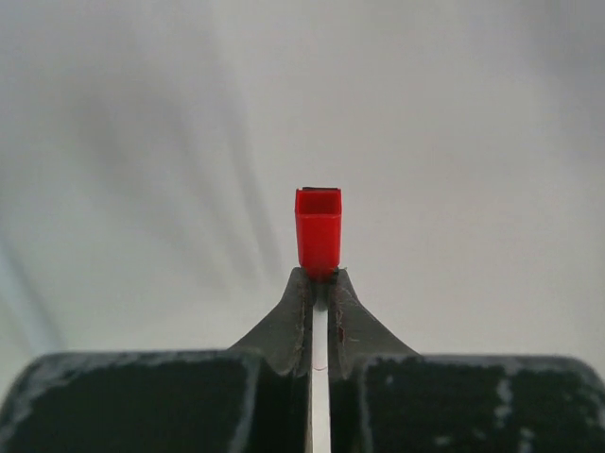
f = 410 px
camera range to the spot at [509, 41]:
30.9 cm
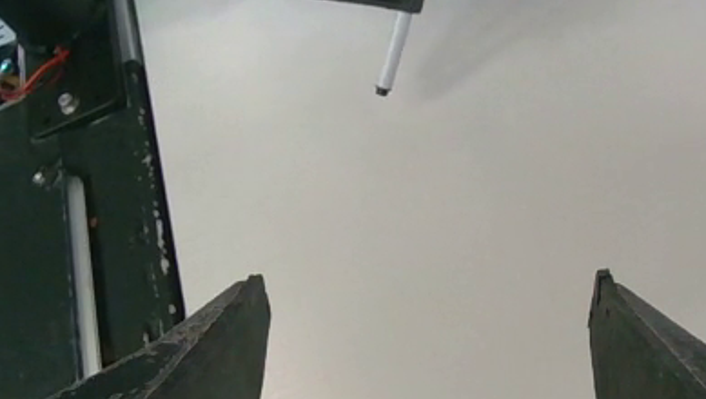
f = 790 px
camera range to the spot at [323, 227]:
45.0 cm
